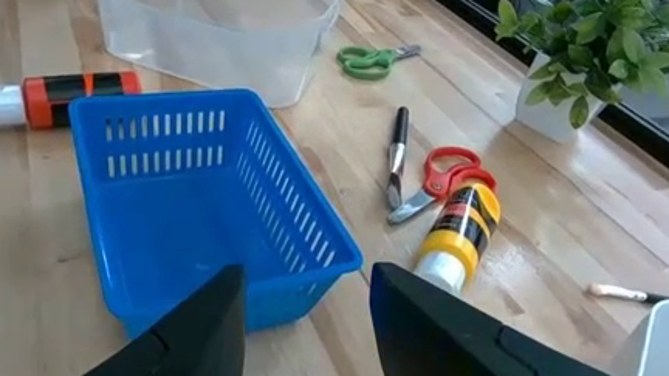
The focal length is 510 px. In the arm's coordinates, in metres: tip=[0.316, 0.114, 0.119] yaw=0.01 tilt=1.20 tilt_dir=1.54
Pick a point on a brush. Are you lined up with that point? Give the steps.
Brush: at (400, 136)
Where the gripper would land if it went straight down: below the image
Error right in the image ≈ 0.107 m
Error up in the image ≈ 0.273 m
Image right, in the arm's axes = (cos(yaw), sin(yaw)) = (cos(0.01), sin(0.01)) = (1.000, 0.010)
Image up, in the arm's axes = (-sin(yaw), cos(yaw)) = (-0.010, 1.000)
Move = error right × image right + error up × image up = 0.107 × (1.000, 0.010) + 0.273 × (-0.010, 1.000) = (0.104, 0.274) m
Target = tip + move = (0.316, 0.114) + (0.104, 0.274) = (0.420, 0.388) m
Length of the move = √(0.104² + 0.274²) = 0.293 m
Lined up (within 0.02 m)? 0.293 ≥ 0.02, so no
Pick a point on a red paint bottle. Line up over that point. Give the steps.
Red paint bottle: at (31, 102)
Where the gripper would land if it went straight down: below the image
Error right in the image ≈ -0.160 m
Error up in the image ≈ 0.221 m
Image right, in the arm's axes = (cos(yaw), sin(yaw)) = (cos(0.01), sin(0.01)) = (1.000, 0.010)
Image up, in the arm's axes = (-sin(yaw), cos(yaw)) = (-0.010, 1.000)
Move = error right × image right + error up × image up = -0.160 × (1.000, 0.010) + 0.221 × (-0.010, 1.000) = (-0.162, 0.219) m
Target = tip + move = (0.316, 0.114) + (-0.162, 0.219) = (0.154, 0.333) m
Length of the move = √((-0.162)² + 0.219²) = 0.272 m
Lined up to begin with (within 0.02 m)? 0.272 ≥ 0.02, so no
